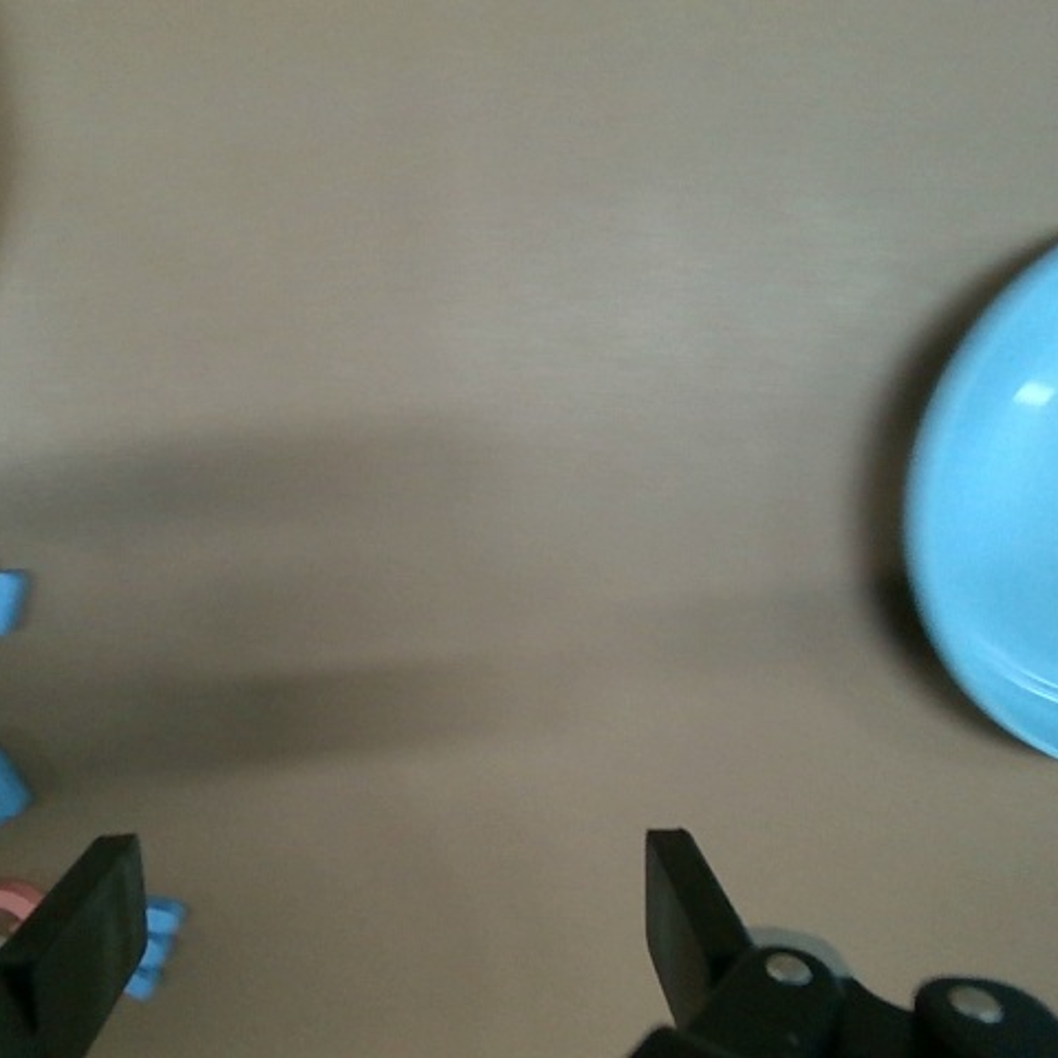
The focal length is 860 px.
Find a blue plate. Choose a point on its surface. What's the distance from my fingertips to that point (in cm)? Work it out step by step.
Where the fingertips would meet: pixel (396, 842), depth ≈ 16.4 cm
Blue plate: pixel (1028, 530), depth ≈ 30.0 cm
Forward = object depth - fingertip depth = 30.0 - 16.4 = 13.6 cm
Right of the fingertips ≈ 21.5 cm
Down from the fingertips ≈ -6.1 cm
Total distance = sqrt(forward^2 + right^2 + down^2) = sqrt(13.6^2 + 21.5^2 + (-6.1)^2) = 26.2 cm
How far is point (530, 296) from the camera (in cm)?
29.1
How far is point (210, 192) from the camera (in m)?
0.285
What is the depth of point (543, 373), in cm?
29.5
